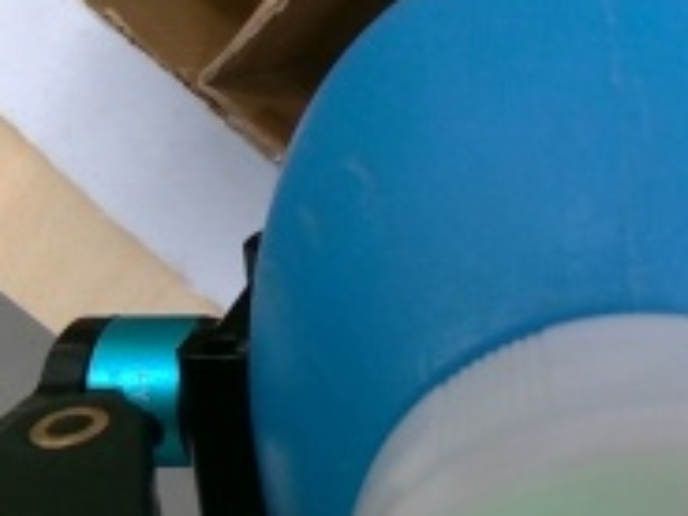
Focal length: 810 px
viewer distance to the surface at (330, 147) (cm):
9.3
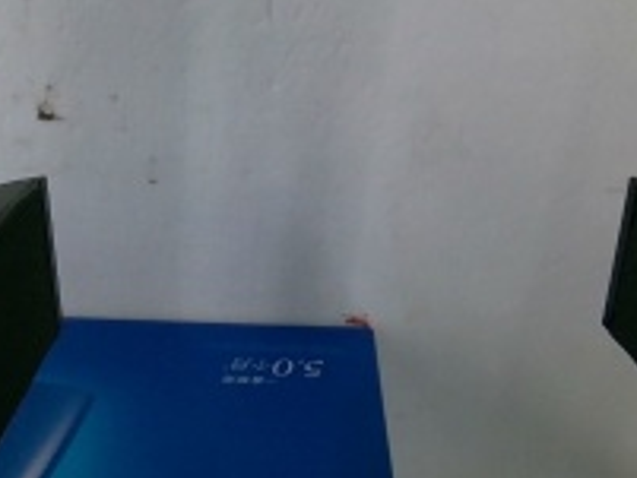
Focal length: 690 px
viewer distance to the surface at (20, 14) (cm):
21.6
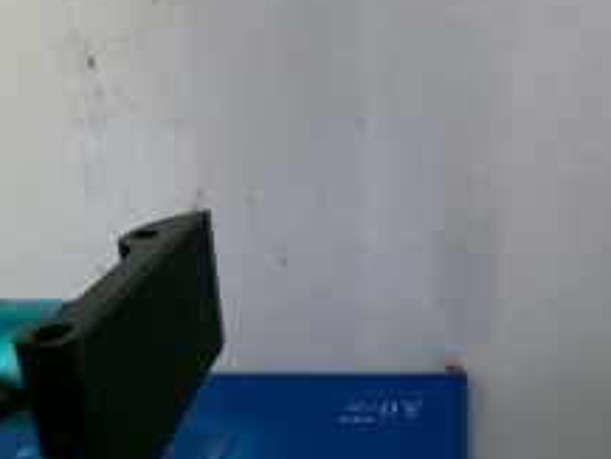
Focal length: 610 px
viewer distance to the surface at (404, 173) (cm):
25.5
